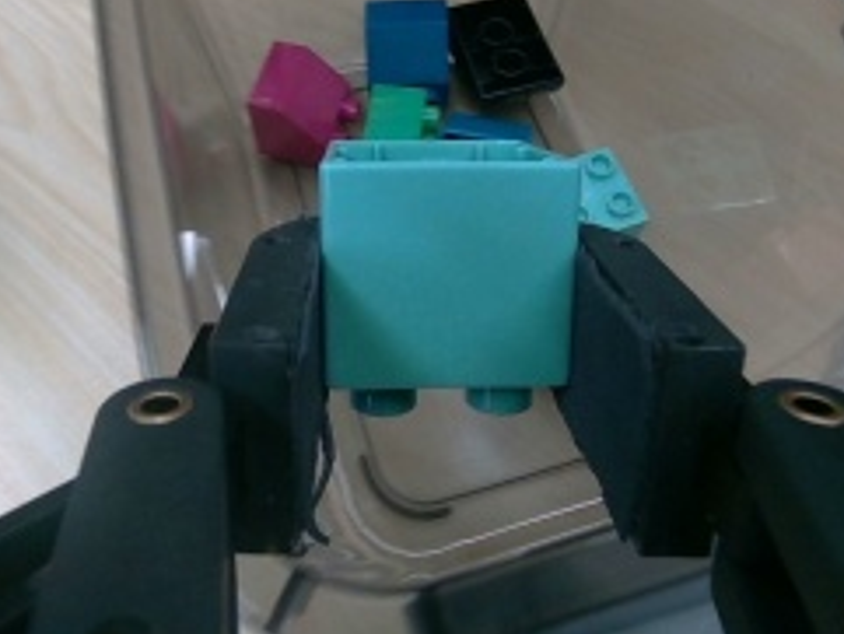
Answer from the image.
To shift a digital zoom from framing the magenta block at (x=302, y=99) to framing the teal block at (x=446, y=215), which horizontal direction must the view pan in the image, left or right?
Answer: right
Does moving the magenta block at (x=302, y=99) a short way to the left in the image take it farther from the teal block at (x=446, y=215)?
Answer: yes
Suppose a haze effect is added that grows stronger toward the top of the picture; which of the teal block at (x=446, y=215) or the magenta block at (x=302, y=99) looks hazier?
Answer: the magenta block
